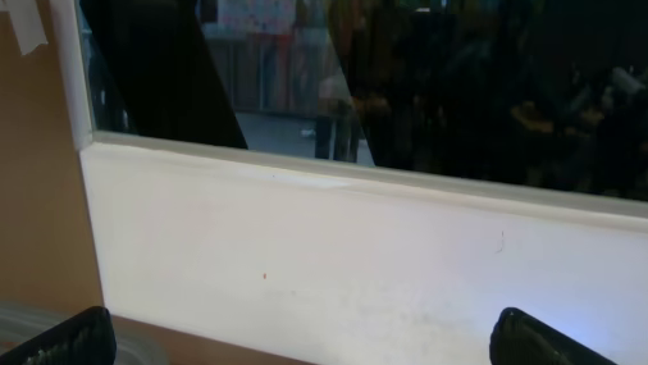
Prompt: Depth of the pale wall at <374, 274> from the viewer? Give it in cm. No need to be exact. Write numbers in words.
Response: sixty-eight centimetres

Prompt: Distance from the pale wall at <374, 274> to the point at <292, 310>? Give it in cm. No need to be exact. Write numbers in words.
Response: seventeen centimetres

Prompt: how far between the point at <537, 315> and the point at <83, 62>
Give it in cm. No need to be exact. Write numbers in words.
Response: eighty-four centimetres

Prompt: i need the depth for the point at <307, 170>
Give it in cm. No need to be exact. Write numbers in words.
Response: sixty-six centimetres

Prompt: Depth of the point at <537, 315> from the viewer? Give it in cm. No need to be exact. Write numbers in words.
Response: sixty-five centimetres

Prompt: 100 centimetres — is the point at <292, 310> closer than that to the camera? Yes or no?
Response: yes

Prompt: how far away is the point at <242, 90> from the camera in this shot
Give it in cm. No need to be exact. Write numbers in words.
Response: sixty-six centimetres

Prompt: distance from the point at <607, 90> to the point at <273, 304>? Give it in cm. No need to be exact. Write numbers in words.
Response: sixty centimetres

